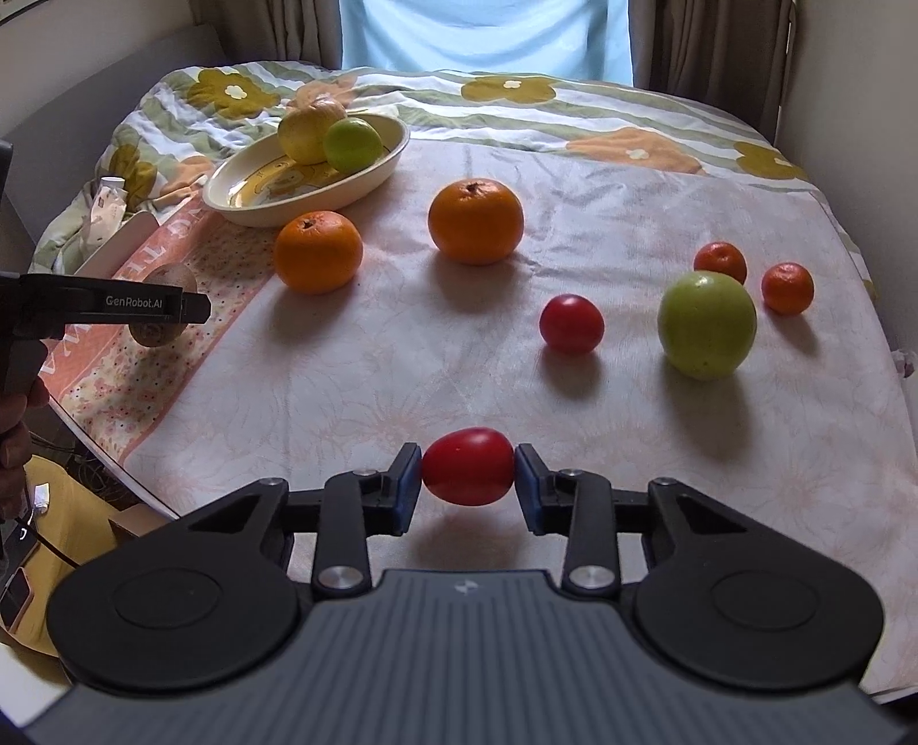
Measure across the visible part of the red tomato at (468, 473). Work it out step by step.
Real span ≈ 2.5 cm
Edge pixels: (468, 428), (468, 506)
Span in pixels = 506 - 428 = 78 px
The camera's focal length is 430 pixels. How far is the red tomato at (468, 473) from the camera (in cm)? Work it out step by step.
Depth = focal length × real span / span in pixels = 430 × 2.5 / 78 = 13.8 cm
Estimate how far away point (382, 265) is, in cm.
27.5
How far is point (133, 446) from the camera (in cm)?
19.1
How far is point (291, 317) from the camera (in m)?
0.25
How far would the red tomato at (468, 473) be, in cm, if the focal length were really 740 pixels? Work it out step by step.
Depth = focal length × real span / span in pixels = 740 × 2.5 / 78 = 23.7 cm
